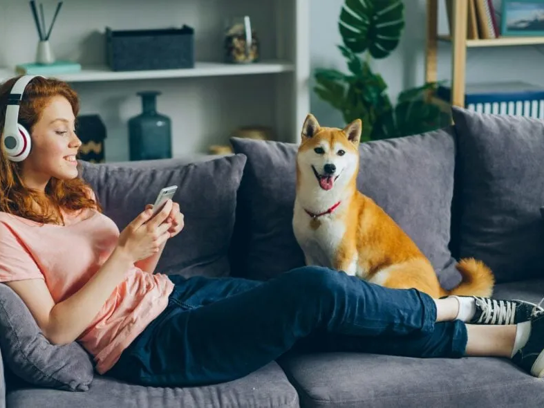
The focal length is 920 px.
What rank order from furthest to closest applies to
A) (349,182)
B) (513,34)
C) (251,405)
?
(513,34)
(349,182)
(251,405)

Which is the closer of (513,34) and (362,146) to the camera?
(362,146)

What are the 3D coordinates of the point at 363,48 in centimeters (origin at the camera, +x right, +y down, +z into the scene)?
(34, -57, 341)

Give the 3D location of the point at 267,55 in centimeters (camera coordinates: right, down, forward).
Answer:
(-2, -57, 352)

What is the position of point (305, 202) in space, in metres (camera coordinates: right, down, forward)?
(0.08, 0.00, 2.21)

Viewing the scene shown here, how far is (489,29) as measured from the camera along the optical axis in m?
3.33

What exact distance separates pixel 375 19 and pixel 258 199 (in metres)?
1.29

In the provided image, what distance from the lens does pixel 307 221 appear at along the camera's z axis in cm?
223

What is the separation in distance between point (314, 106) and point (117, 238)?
1.70m

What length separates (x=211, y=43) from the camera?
345cm

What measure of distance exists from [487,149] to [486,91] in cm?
103

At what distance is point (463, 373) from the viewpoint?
1968 mm

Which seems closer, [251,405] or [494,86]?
[251,405]

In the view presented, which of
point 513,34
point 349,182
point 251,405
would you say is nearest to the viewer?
point 251,405

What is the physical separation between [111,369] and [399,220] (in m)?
0.87

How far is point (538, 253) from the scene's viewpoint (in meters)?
2.50

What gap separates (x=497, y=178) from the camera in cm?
249

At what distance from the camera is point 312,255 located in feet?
7.52

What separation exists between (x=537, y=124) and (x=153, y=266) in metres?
1.15

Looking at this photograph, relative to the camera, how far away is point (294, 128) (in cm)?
329

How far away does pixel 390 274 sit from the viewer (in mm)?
2211

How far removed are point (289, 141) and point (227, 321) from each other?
59.0 inches

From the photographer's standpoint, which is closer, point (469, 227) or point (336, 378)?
point (336, 378)
